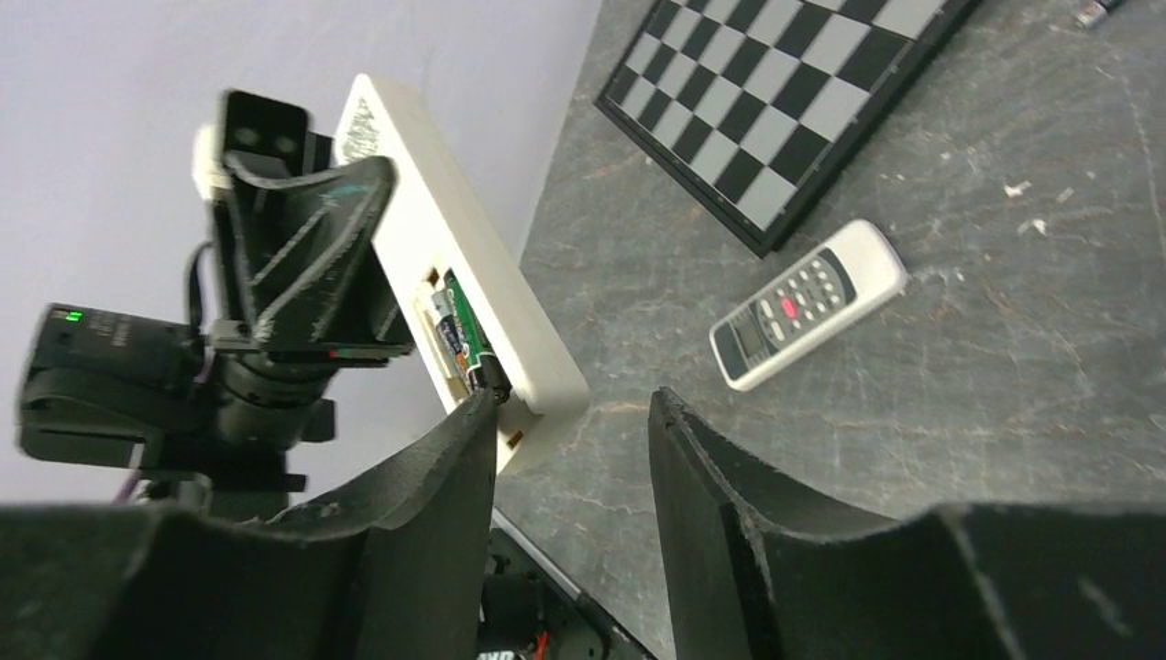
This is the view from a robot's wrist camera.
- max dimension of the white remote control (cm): 13.3
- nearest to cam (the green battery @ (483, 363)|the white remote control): green battery
